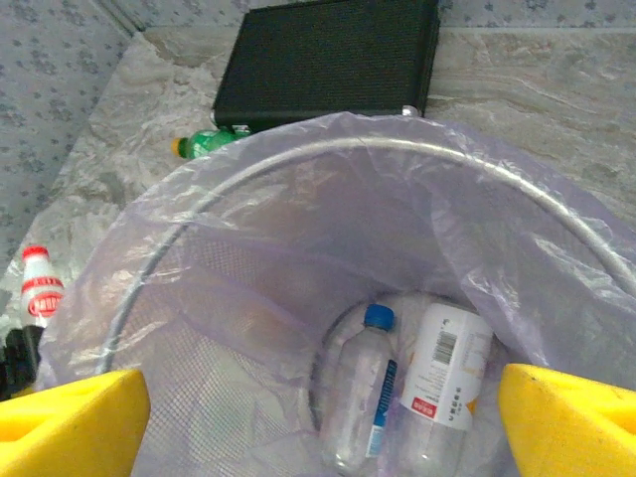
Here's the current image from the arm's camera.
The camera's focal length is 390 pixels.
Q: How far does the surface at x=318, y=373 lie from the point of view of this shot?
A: 42.9cm
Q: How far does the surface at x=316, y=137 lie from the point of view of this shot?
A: 19.3cm
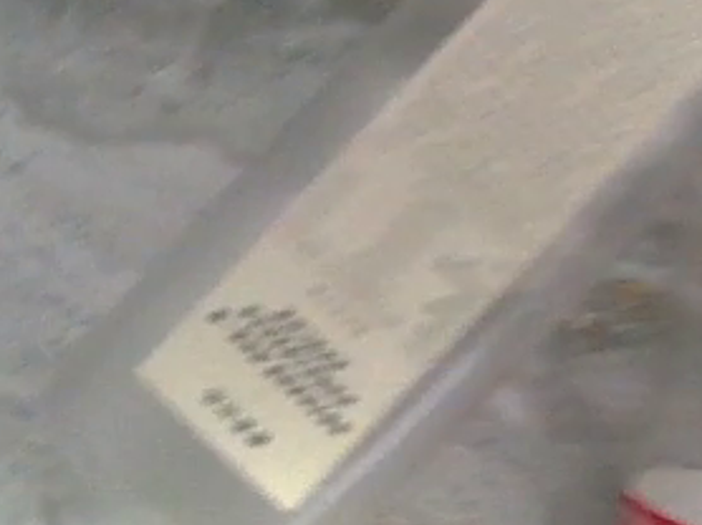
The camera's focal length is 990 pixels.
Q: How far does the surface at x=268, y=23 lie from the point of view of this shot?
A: 21.0cm
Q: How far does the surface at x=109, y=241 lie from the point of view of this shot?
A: 21.4cm
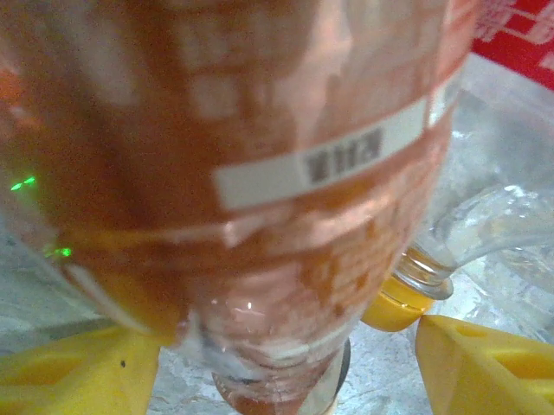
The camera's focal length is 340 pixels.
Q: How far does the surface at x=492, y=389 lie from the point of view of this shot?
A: 6.0cm
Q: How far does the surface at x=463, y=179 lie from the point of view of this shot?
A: 12.1cm
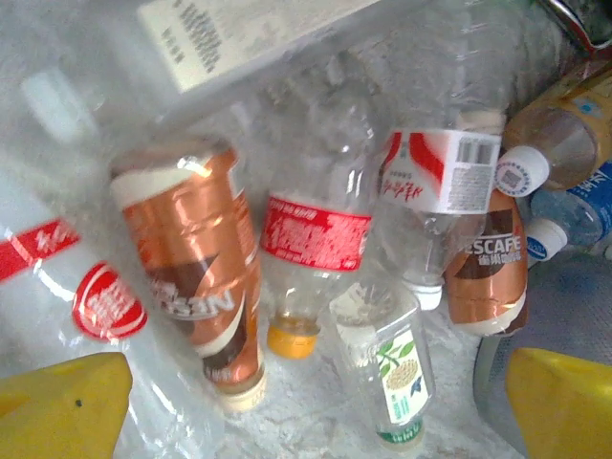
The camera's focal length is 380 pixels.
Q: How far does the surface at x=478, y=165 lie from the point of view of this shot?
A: 22.4cm
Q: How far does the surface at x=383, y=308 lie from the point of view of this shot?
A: 23.3cm
